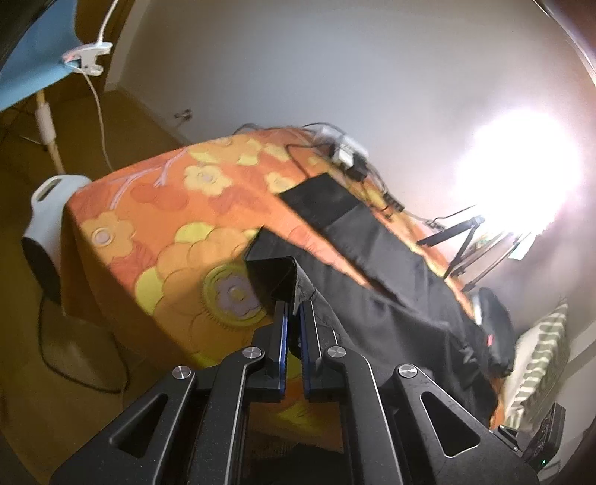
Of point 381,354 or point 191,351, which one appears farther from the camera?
point 381,354

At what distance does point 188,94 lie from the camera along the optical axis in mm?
703

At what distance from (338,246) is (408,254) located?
8.68 inches

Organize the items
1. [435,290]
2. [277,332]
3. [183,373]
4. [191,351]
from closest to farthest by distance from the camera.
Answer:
[183,373] < [277,332] < [191,351] < [435,290]

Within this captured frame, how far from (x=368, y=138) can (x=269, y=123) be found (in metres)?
0.317

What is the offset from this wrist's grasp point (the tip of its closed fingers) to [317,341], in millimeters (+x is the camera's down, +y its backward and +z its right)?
(4, 41, 10)

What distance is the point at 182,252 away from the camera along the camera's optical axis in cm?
19.3

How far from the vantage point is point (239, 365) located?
71 millimetres

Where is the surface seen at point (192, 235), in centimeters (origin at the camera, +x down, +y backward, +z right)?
(-1.2, -21.1, -9.9)

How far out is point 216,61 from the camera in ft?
1.929

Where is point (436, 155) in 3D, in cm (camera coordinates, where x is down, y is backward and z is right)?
(-25.3, -50.7, 39.2)

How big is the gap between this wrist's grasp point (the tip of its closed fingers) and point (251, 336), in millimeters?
69

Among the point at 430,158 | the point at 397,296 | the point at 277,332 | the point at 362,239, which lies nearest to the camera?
the point at 277,332

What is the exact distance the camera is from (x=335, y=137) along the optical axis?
53.6cm

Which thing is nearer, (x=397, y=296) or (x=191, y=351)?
(x=191, y=351)

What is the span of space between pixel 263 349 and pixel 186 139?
99.3 cm

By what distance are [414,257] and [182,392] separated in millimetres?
490

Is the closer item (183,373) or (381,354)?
(183,373)

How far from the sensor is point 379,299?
285 millimetres

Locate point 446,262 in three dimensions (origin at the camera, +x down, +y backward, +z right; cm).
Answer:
(4.7, -63.3, 49.9)

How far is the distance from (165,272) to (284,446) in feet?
1.505

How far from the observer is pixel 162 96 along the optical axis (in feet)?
2.457

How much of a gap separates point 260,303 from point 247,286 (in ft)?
0.068

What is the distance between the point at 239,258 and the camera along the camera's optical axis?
223mm

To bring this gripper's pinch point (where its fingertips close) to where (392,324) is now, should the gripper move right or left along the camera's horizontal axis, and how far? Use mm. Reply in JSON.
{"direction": "right", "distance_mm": 126}

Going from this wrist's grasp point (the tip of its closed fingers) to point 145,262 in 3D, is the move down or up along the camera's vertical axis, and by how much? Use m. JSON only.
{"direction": "up", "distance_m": 0.023}

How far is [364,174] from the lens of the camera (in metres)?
0.523
